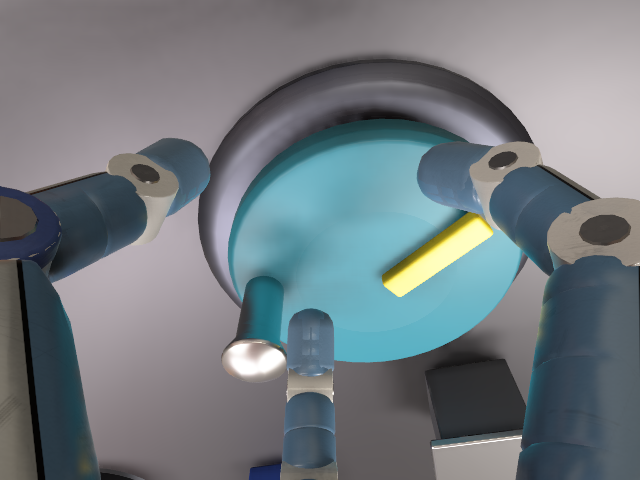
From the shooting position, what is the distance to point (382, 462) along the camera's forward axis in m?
0.399

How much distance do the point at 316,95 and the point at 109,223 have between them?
0.116 metres

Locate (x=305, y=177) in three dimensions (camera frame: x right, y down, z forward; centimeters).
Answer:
(-0.6, -2.6, 17.3)

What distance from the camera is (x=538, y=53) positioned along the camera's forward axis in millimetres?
177

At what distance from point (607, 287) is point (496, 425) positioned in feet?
0.803

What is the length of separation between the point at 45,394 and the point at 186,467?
1.361 ft

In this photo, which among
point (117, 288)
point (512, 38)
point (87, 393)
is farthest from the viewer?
point (87, 393)

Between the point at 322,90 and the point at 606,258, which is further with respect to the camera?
the point at 322,90

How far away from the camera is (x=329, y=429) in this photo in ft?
0.452

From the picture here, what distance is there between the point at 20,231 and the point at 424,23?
0.539 ft

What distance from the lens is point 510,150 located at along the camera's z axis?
0.329 ft

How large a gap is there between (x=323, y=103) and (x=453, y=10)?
0.064 metres

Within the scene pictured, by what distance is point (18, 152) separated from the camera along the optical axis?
0.202 meters

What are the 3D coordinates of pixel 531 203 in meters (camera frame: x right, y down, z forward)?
(0.043, -0.007, 0.084)

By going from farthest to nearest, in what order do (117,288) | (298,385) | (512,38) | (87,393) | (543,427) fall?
(87,393)
(117,288)
(512,38)
(298,385)
(543,427)

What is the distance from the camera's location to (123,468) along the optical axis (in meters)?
0.401

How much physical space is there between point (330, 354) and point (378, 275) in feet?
0.204

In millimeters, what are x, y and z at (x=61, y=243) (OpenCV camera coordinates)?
(-47, 1, 74)

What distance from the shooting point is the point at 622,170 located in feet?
0.694

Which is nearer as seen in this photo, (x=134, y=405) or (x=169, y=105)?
(x=169, y=105)

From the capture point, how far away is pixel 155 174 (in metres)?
0.098

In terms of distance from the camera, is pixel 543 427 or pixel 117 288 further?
pixel 117 288

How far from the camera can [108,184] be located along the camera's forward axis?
8.6 centimetres
